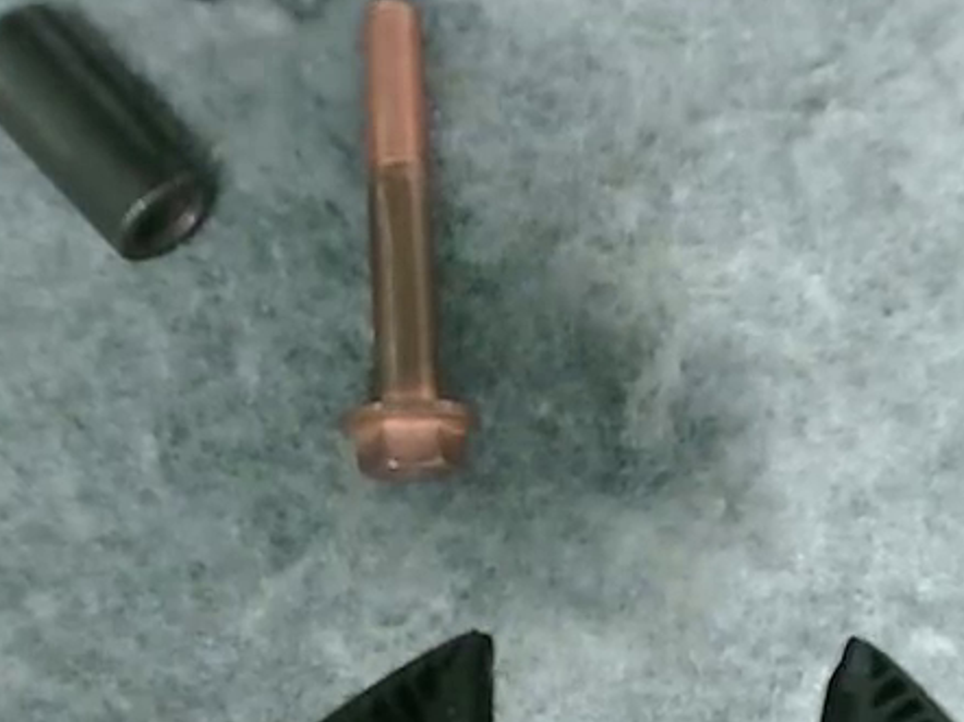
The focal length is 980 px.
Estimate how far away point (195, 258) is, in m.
0.152
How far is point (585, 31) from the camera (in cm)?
15.9
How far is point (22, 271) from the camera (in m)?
0.149
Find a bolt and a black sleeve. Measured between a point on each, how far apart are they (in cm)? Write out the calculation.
Bolt: at (395, 241), depth ~ 14.7 cm
Black sleeve: at (88, 97), depth ~ 14.2 cm
Difference in the image plane ~ 4.7 cm
Depth difference = 14.7 - 14.2 = 0.5 cm
Distance = sqrt(difference in the image plane**2 + depth difference**2) = sqrt(4.7**2 + 0.5**2) = 4.7 cm
